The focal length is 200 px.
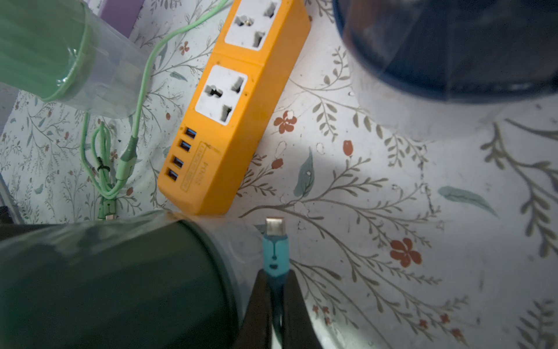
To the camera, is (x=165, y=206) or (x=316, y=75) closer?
(x=316, y=75)

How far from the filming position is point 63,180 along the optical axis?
0.877 ft

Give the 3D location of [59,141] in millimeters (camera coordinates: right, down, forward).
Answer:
(-323, -41, 289)

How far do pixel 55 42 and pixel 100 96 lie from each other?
47 mm

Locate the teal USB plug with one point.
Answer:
[275,250]

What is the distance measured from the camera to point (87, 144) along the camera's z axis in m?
0.257

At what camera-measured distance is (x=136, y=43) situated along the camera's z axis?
24.3cm

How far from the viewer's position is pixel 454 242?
0.323ft

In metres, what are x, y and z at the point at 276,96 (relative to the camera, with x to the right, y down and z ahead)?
(0.000, -0.052, 0.146)

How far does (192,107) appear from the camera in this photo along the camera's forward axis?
0.467 feet

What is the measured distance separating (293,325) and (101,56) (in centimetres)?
23.8

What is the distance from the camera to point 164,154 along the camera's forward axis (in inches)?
7.63

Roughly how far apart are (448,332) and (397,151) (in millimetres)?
87

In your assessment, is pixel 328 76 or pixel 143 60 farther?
pixel 143 60

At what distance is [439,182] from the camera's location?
10.4cm

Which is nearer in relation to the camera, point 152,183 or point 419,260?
point 419,260

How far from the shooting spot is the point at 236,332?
0.086 metres

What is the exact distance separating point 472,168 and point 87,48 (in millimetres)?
281
